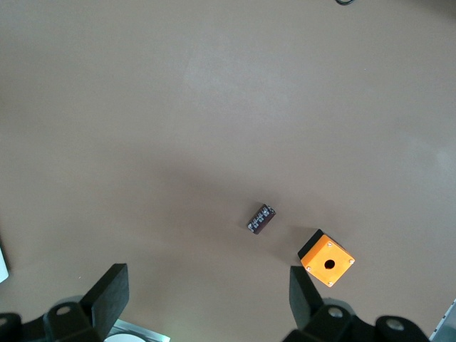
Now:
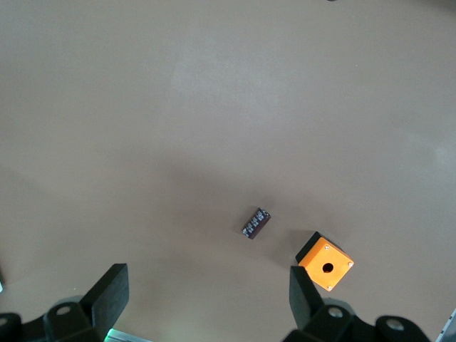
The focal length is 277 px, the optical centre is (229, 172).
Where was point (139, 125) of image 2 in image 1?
[150, 118]
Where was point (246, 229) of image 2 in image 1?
[251, 225]
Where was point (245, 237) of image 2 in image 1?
[250, 232]
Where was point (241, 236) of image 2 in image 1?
[246, 231]
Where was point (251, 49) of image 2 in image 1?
[263, 49]
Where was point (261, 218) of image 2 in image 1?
[266, 214]
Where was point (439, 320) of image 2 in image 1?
[433, 320]
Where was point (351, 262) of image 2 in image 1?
[352, 259]
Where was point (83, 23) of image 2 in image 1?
[100, 17]
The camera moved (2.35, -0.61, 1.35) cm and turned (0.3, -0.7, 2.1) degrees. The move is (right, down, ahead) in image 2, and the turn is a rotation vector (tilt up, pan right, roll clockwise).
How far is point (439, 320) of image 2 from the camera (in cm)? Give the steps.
In image 1: (433, 320)
Lens distortion: small
Corrected for the turn = (433, 320) rotated by (-0.3, 0.7, -2.1) degrees = (444, 316)
Parallax in x = 444 - 439 = 5 px, too small to triangulate
Estimated depth ≈ 62.2 cm
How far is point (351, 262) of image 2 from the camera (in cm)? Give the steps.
In image 1: (352, 259)
Lens distortion: small
Corrected for the turn = (352, 259) rotated by (-0.3, 0.7, -2.1) degrees = (359, 256)
Parallax in x = 359 - 351 = 8 px, too small to triangulate
Estimated depth ≈ 53.2 cm
